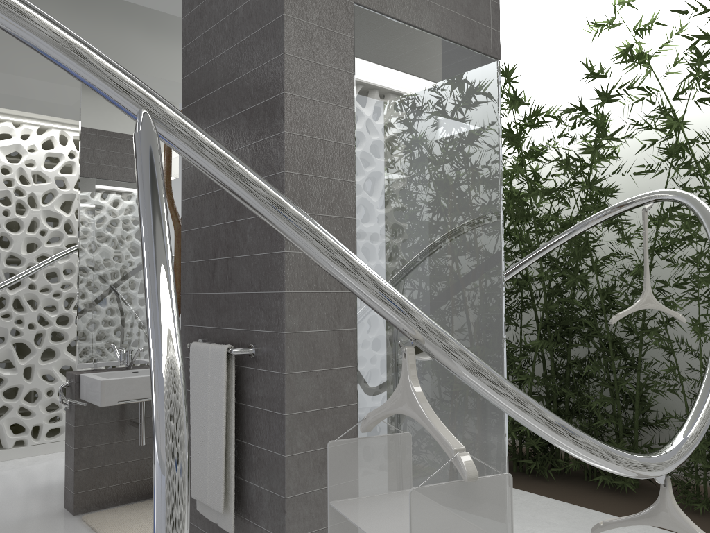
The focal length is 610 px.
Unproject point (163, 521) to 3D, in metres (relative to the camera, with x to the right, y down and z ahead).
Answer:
(-0.21, 0.28, 0.67)

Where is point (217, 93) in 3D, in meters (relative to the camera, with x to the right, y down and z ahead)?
(-0.54, -0.68, 2.42)

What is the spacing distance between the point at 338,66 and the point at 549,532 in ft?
10.2

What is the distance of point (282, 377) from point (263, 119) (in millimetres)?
891

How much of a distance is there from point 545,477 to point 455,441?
440 cm

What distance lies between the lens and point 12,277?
4.85 m

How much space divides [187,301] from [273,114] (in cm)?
92

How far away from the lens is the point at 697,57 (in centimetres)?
405

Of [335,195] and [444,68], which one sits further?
[444,68]

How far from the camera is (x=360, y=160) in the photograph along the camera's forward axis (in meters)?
2.26

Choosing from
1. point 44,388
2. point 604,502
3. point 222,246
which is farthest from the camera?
point 44,388

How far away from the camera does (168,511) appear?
0.67 m

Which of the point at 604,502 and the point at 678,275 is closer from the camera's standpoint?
the point at 604,502

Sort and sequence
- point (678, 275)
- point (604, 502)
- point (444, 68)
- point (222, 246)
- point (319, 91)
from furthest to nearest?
point (678, 275), point (604, 502), point (444, 68), point (222, 246), point (319, 91)

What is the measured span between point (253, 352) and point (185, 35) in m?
1.45

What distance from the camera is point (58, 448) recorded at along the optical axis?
19.2 feet

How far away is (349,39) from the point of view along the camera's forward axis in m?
2.25

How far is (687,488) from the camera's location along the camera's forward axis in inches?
174

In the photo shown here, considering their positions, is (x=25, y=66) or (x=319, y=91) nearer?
(x=319, y=91)

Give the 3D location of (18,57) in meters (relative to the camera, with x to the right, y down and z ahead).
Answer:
(-2.96, -1.83, 5.41)

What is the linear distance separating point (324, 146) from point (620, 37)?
440cm

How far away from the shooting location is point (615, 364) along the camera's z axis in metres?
4.93

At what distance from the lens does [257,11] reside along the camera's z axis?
7.22ft
